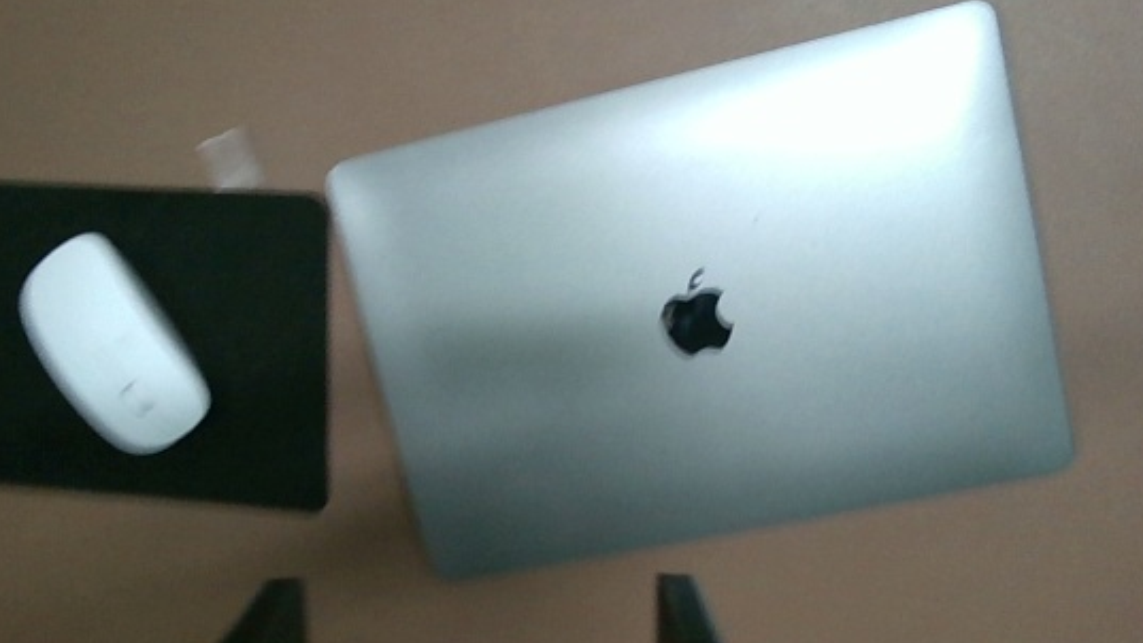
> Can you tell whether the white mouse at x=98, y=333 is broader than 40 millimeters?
Yes
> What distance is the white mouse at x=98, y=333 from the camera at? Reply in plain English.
The white mouse at x=98, y=333 has a depth from the camera of 0.399 meters.
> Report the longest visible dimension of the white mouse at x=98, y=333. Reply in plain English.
Measured along its longest side, the white mouse at x=98, y=333 is about 0.111 meters.
